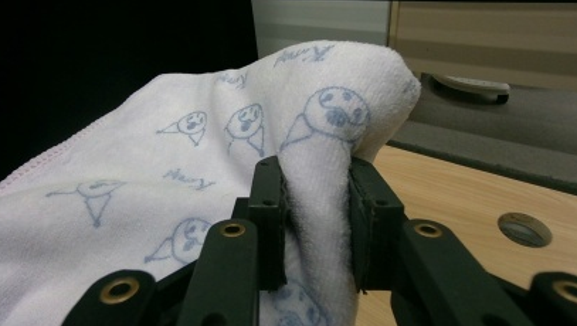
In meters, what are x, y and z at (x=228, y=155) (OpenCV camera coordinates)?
(-0.024, -0.003, 0.122)

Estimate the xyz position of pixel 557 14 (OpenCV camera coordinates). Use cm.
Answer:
(88.2, -48.5, 101.4)

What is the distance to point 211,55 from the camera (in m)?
1.30

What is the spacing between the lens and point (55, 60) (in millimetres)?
844

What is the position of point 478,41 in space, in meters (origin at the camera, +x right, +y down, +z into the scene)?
(0.714, -0.456, 1.157)

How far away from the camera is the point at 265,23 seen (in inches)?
56.55

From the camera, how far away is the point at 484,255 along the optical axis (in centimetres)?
32.2

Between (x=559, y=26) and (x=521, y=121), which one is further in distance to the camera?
(x=521, y=121)

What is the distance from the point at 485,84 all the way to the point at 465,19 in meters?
0.61

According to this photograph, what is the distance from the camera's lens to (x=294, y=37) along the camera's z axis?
1430 mm

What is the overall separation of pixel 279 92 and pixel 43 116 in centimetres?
102.5

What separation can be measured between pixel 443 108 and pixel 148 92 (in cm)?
174.4

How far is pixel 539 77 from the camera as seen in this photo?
3.690 feet

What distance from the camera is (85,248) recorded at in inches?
3.74

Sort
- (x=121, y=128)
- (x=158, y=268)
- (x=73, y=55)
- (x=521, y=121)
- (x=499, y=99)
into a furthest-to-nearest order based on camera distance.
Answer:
(x=499, y=99) → (x=521, y=121) → (x=73, y=55) → (x=121, y=128) → (x=158, y=268)

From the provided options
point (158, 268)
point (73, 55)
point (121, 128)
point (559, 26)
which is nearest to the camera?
point (158, 268)

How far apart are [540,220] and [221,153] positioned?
0.39 metres

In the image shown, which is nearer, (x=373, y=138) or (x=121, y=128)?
(x=373, y=138)

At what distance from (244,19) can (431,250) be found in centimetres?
147.8

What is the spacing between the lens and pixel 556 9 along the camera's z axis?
1.01 m

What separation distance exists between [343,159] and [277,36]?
1.49 meters

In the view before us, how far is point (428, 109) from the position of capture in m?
1.65

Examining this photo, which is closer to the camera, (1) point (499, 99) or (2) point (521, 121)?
(2) point (521, 121)
